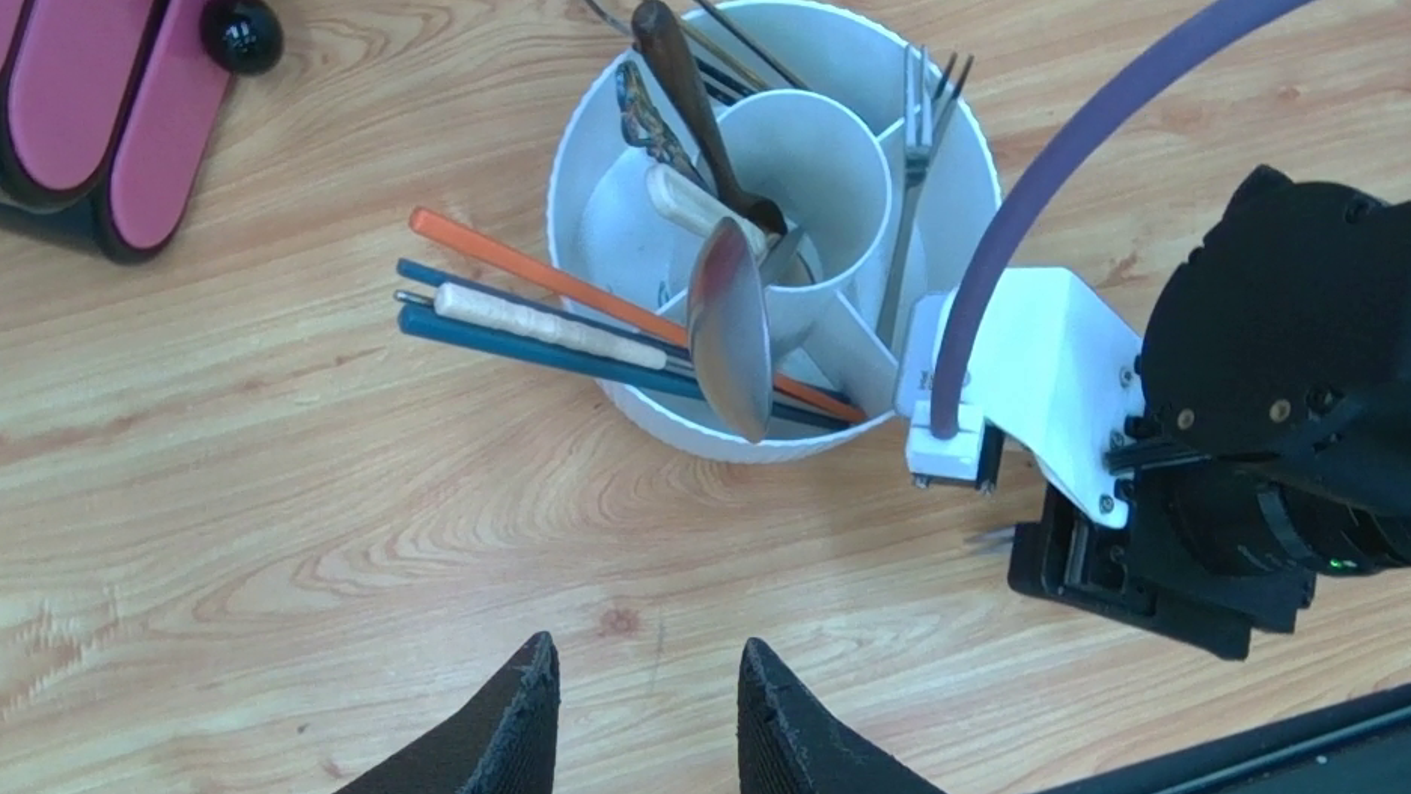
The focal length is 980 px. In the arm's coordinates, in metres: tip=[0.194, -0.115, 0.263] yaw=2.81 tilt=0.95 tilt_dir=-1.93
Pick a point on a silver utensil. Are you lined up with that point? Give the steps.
Silver utensil: pixel (922, 130)
Going straight down, the gripper lands at: (628, 624)
Error right in the picture ≈ 0.096 m
Error up in the picture ≈ 0.167 m
Picture right, in the arm's axes = (cos(yaw), sin(yaw)) = (cos(2.81), sin(2.81)) = (-0.946, 0.326)
Picture up, in the arm's axes = (-sin(yaw), cos(yaw)) = (-0.326, -0.946)
Move = error right × picture right + error up × picture up = 0.096 × (-0.946, 0.326) + 0.167 × (-0.326, -0.946) = (-0.145, -0.127) m
New position = tip + move = (0.194, -0.115) + (-0.145, -0.127) = (0.049, -0.242) m
Length of the move = √((-0.145)² + (-0.127)²) = 0.193 m
Lined up (within 0.02 m)? 0.193 ≥ 0.02, so no
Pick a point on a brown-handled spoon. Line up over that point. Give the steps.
Brown-handled spoon: pixel (661, 44)
Going straight down, the gripper lands at: (628, 624)
Error right in the picture ≈ 0.004 m
Error up in the picture ≈ 0.144 m
Picture right, in the arm's axes = (cos(yaw), sin(yaw)) = (cos(2.81), sin(2.81)) = (-0.946, 0.326)
Picture up, in the arm's axes = (-sin(yaw), cos(yaw)) = (-0.326, -0.946)
Move = error right × picture right + error up × picture up = 0.004 × (-0.946, 0.326) + 0.144 × (-0.326, -0.946) = (-0.051, -0.135) m
New position = tip + move = (0.194, -0.115) + (-0.051, -0.135) = (0.143, -0.250) m
Length of the move = √((-0.051)² + (-0.135)²) = 0.144 m
Lined up to begin with (within 0.02 m)? 0.144 ≥ 0.02, so no
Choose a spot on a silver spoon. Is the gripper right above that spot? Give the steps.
Silver spoon: pixel (729, 333)
Going straight down, the gripper lands at: (628, 624)
Error right in the picture ≈ 0.018 m
Error up in the picture ≈ 0.064 m
Picture right, in the arm's axes = (cos(yaw), sin(yaw)) = (cos(2.81), sin(2.81)) = (-0.946, 0.326)
Picture up, in the arm's axes = (-sin(yaw), cos(yaw)) = (-0.326, -0.946)
Move = error right × picture right + error up × picture up = 0.018 × (-0.946, 0.326) + 0.064 × (-0.326, -0.946) = (-0.038, -0.055) m
New position = tip + move = (0.194, -0.115) + (-0.038, -0.055) = (0.156, -0.170) m
Length of the move = √((-0.038)² + (-0.055)²) = 0.067 m
Lined up (within 0.02 m)? 0.067 ≥ 0.02, so no
